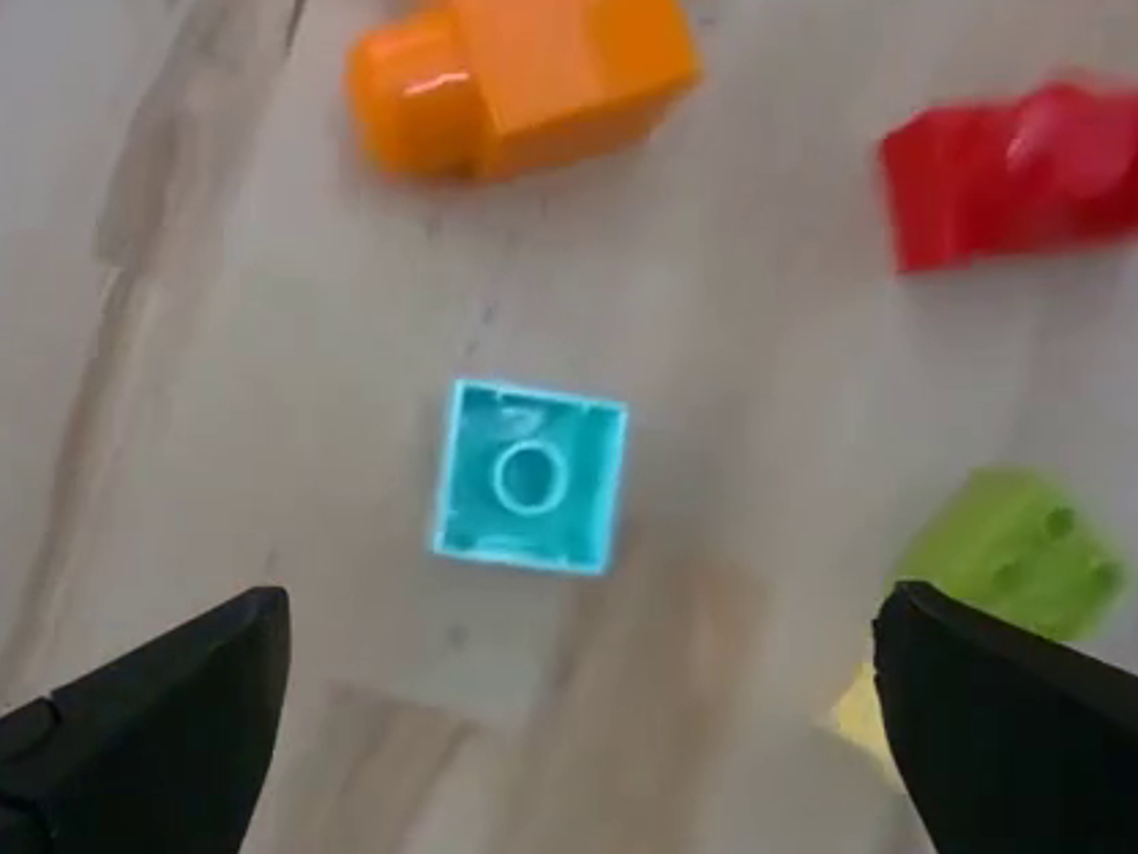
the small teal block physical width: 0.032 metres
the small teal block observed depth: 0.162 metres
